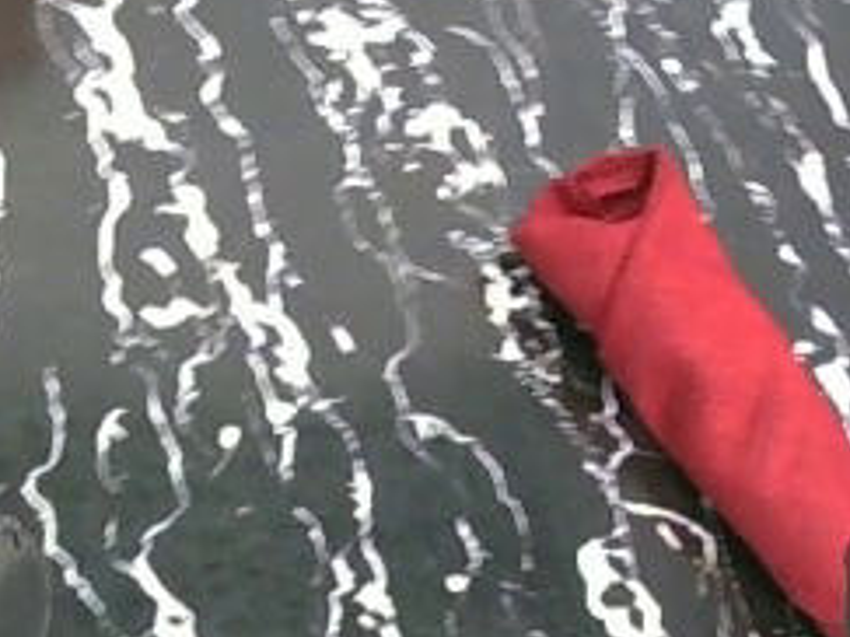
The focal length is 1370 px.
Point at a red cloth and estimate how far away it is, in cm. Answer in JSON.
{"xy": [617, 243], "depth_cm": 50.5}
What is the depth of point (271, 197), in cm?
49.9
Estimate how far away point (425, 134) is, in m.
0.545
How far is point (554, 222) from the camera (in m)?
0.520
